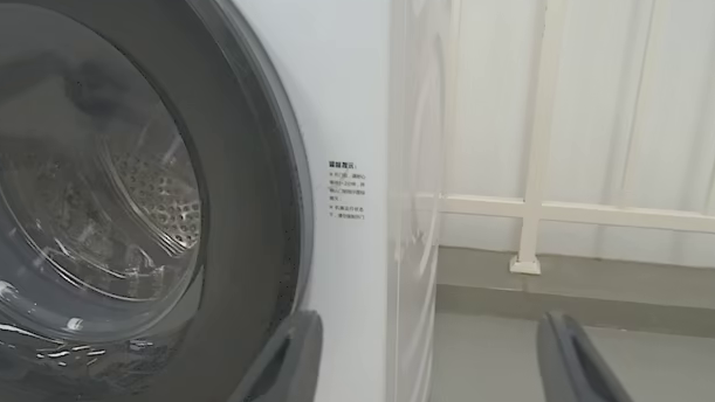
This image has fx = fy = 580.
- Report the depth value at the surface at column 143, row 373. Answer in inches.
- Roughly 20.7 inches.
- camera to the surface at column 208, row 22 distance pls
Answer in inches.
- Roughly 16.1 inches.
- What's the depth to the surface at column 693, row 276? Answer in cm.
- Roughly 133.5 centimeters.
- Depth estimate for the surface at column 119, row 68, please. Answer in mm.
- Roughly 494 millimeters.
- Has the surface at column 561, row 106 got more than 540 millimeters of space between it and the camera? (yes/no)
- Yes.
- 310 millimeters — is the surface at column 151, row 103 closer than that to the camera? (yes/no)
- No.
